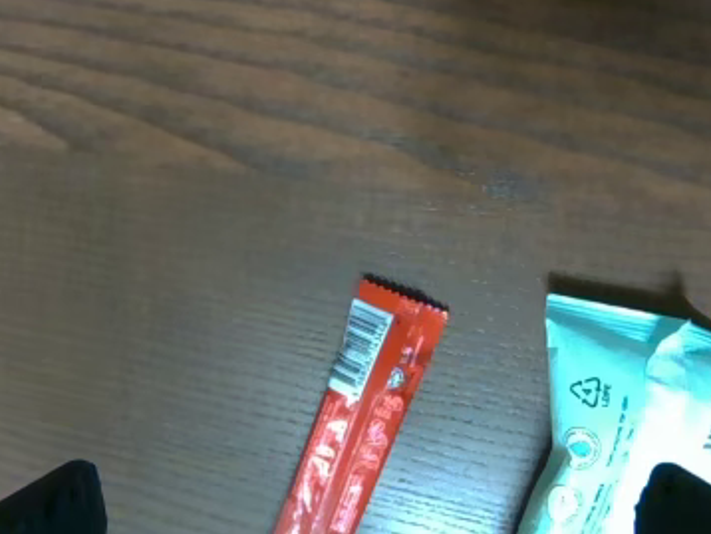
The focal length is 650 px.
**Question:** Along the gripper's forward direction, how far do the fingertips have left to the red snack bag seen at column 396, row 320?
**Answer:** around 4.9 in

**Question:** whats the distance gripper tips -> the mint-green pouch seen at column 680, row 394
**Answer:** around 5.5 in

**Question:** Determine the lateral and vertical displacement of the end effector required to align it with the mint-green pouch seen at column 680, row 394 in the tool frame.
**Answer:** right: 3.8 in, then down: 1.8 in

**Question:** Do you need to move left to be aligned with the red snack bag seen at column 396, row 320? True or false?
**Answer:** false

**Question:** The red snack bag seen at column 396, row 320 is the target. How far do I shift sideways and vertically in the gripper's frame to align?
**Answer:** right: 0.5 in, then down: 1.7 in

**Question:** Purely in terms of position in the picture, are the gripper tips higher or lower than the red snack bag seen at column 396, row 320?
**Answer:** lower

